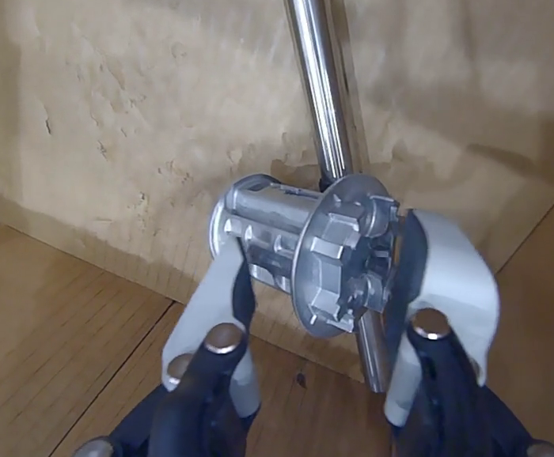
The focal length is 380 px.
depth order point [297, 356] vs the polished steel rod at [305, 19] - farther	Point [297, 356]
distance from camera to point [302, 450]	18.5 centimetres
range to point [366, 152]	15.8 centimetres
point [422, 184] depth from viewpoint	15.7 centimetres
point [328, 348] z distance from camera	21.7 centimetres
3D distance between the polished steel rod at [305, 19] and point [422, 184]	8.1 centimetres
